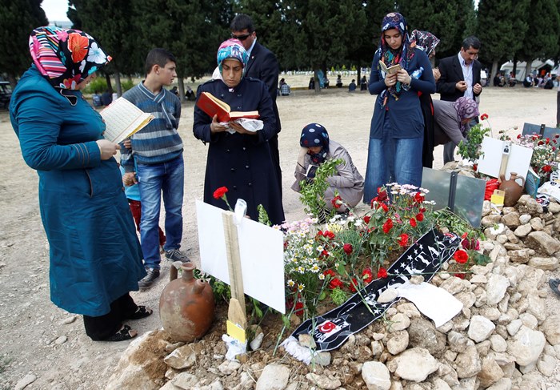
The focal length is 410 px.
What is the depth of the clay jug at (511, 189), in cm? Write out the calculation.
Endpoints: (511, 172), (511, 206)
Actual size: about 29.7 cm
Size in the image = 206 - 172 = 34 px
Distance = focal length * actual size / size in the image = 410 * 29.7 / 34 = 358.1 cm
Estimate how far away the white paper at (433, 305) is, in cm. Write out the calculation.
Endpoints: (405, 283), (450, 320)
Actual size: about 31.6 cm
Size in the image = sqrt((450 - 405)^2 + (320 - 283)^2) = 58 px
Distance = focal length * actual size / size in the image = 410 * 31.6 / 58 = 223.4 cm
